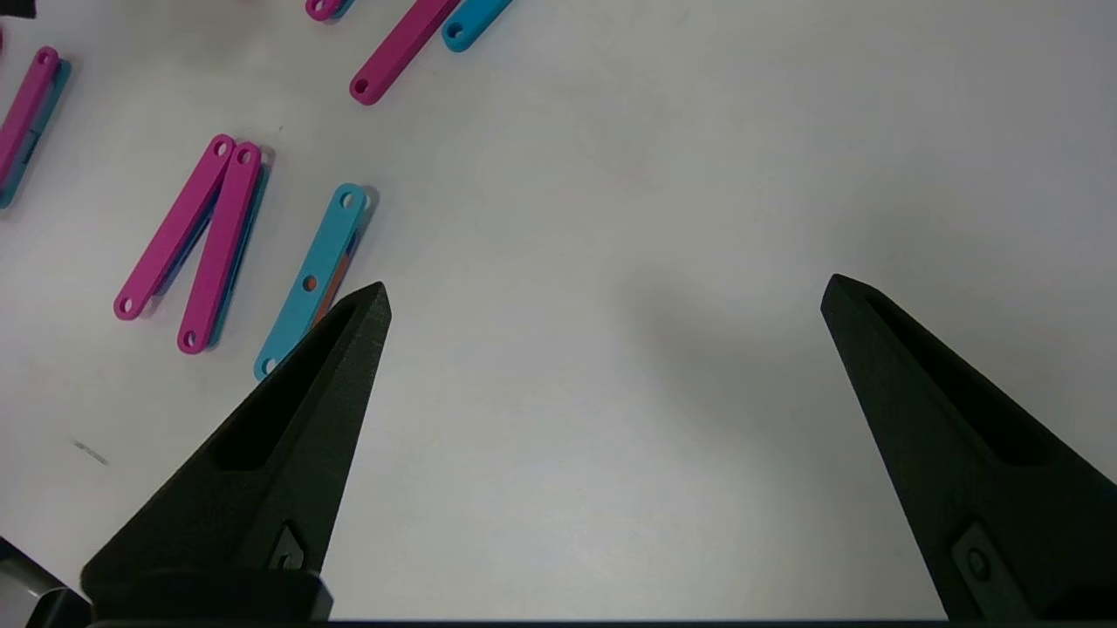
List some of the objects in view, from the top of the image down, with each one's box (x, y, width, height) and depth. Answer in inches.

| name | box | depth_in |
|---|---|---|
| pink plastic strip | [350, 0, 110, 106] | 13.0 |
| blue plastic strip | [0, 59, 72, 150] | 15.9 |
| pink plastic strip | [113, 134, 122, 186] | 13.4 |
| pink plastic strip | [178, 142, 83, 212] | 13.0 |
| blue plastic strip | [253, 183, 120, 197] | 12.2 |

